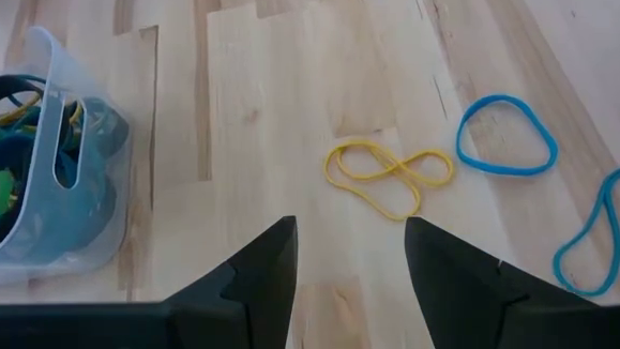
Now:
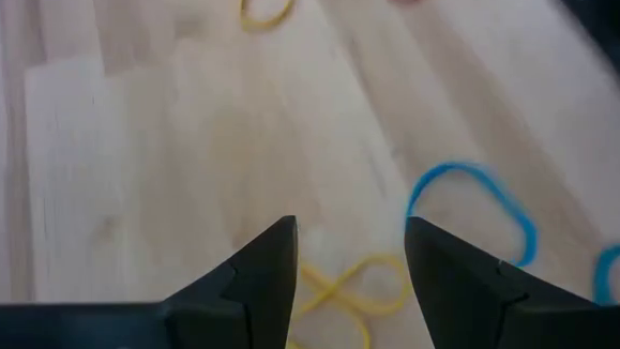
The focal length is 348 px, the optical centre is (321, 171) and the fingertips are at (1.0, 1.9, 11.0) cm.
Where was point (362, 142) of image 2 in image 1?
[433, 78]
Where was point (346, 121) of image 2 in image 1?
[423, 62]
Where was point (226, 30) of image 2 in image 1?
out of view
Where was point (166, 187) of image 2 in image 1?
[293, 95]
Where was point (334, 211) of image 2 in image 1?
[407, 119]
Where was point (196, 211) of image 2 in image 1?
[312, 110]
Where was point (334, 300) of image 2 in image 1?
[399, 172]
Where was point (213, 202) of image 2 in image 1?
[323, 106]
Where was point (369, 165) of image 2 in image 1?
[437, 93]
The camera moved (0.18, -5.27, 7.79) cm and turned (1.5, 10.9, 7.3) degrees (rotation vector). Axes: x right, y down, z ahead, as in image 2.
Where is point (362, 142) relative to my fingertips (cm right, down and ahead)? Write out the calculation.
Match in image 1: (433, 78)
Lens distortion: small
Corrected for the turn = (433, 78) rotated by (-1.5, -10.9, -7.3) degrees = (352, 82)
Disparity in y = 82 − 142 = -60 px
Pixels from centre = 82 − 171 = -89 px
Depth = (focal length × move down − pixels from centre × move ahead) ÷ disparity = (348 × (-5.27) − (-89) × 7.79) ÷ (-60) = (-1833.96 − (-693.31)) ÷ (-60) = -1140.65 ÷ (-60) = 19.0 cm
Right of the camera = (x − centre x) × depth ÷ focal length = (362 − 321) × 19.0 ÷ 348 = 2.2 cm
Down from the camera = (y − centre y) × depth ÷ focal length = (142 − 171) × 19.0 ÷ 348 = -1.6 cm
Offset = (right, down, depth) − fingertips = (2.2, -1.6, 19.0) − (1.0, 1.9, 11.0) = (1.2, -3.5, 8.0) cm
If I closed now, would that point be between the fingertips? no
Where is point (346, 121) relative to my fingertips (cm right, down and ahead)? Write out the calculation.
Match in image 1: (423, 62)
Lens distortion: small
Corrected for the turn = (423, 62) rotated by (-1.5, -10.9, -7.3) degrees = (340, 68)
Disparity in y = 68 − 121 = -53 px
Pixels from centre = 68 − 171 = -103 px
Depth = (focal length × move down − pixels from centre × move ahead) ÷ disparity = (348 × (-5.27) − (-103) × 7.79) ÷ (-53) = (-1833.96 − (-802.37)) ÷ (-53) = -1031.59 ÷ (-53) = 19.5 cm
Right of the camera = (x − centre x) × depth ÷ focal length = (346 − 321) × 19.5 ÷ 348 = 1.4 cm
Down from the camera = (y − centre y) × depth ÷ focal length = (121 − 171) × 19.5 ÷ 348 = -2.8 cm
Offset = (right, down, depth) − fingertips = (1.4, -2.8, 19.5) − (1.0, 1.9, 11.0) = (0.4, -4.7, 8.5) cm
If I closed now, would that point be between the fingertips? no
